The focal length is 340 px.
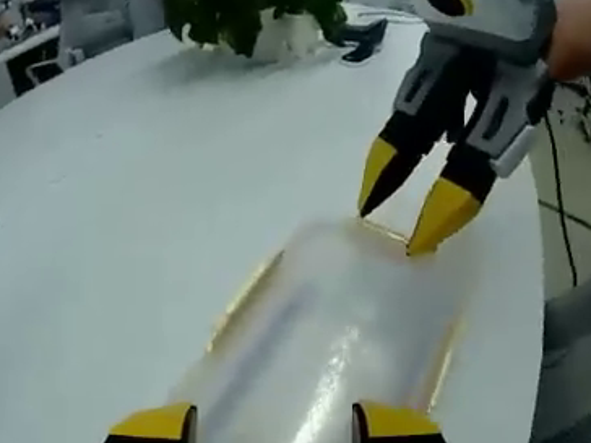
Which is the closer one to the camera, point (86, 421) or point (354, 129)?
point (86, 421)

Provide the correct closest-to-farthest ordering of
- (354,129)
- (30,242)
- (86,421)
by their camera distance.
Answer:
(86,421), (30,242), (354,129)

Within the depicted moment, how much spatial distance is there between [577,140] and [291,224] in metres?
3.50

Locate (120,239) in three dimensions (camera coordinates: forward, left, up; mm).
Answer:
(305, 170, -15)

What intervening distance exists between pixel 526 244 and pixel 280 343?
0.907ft

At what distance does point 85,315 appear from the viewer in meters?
0.24

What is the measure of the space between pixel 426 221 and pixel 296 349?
0.12 m

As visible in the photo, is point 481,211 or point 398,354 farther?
point 481,211

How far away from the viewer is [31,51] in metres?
1.89

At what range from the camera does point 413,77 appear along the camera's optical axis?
20.9 centimetres

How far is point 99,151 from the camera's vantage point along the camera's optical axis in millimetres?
429

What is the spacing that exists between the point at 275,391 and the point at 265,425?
0.03 meters

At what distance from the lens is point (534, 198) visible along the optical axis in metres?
0.37

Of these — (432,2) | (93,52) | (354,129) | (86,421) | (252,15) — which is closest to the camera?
(432,2)

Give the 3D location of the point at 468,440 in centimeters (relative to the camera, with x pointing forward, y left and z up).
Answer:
(17.4, -11.7, -14.4)

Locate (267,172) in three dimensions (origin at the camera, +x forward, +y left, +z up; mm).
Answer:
(379, 31, 54)

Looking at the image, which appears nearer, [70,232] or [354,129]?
[70,232]

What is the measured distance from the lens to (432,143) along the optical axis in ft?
0.71

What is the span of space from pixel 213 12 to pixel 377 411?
0.66 m

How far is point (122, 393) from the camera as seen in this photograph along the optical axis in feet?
0.65

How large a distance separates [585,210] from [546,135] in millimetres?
1034

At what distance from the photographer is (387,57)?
0.74m

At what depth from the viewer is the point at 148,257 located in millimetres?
289
